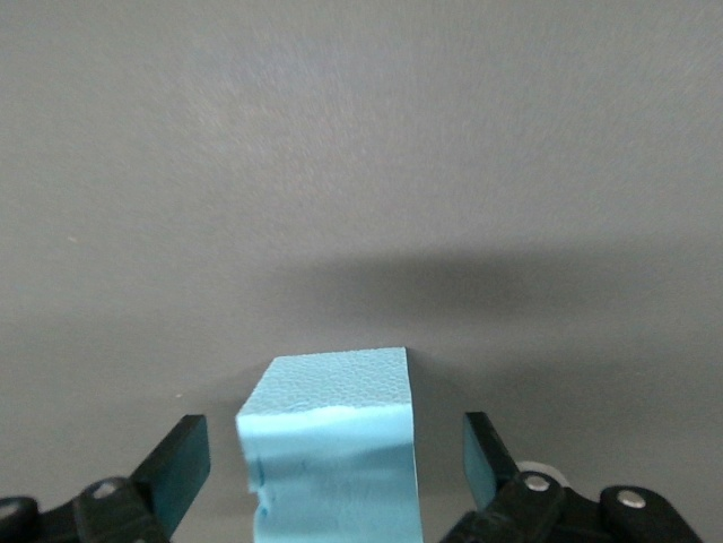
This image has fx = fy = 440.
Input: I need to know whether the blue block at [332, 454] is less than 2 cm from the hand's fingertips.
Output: nope
